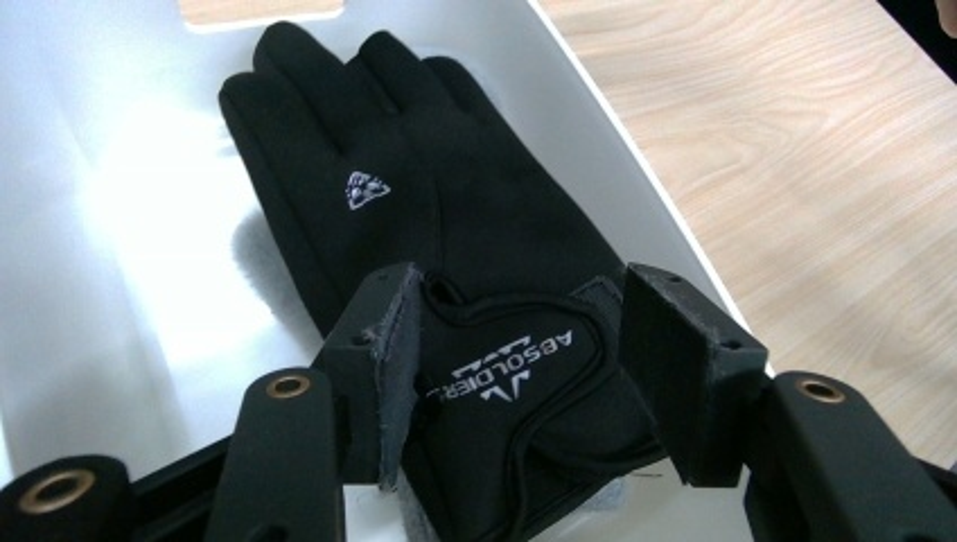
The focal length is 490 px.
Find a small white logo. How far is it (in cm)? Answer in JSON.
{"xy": [366, 186], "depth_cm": 16.7}
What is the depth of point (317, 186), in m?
0.165
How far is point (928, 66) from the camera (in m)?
0.488
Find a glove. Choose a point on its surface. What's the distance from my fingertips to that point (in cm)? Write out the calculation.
Where the fingertips would meet: at (520, 303), depth ≈ 11.4 cm
Glove: at (396, 175), depth ≈ 17.0 cm
Ahead = object depth − fingertip depth = 17.0 − 11.4 = 5.6 cm
Right of the fingertips ≈ -3.8 cm
Down from the fingertips ≈ -4.1 cm
Distance = √(ahead² + right² + down²) = √(5.6² + (-3.8)² + (-4.1)²) = 7.9 cm
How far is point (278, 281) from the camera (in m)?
0.231
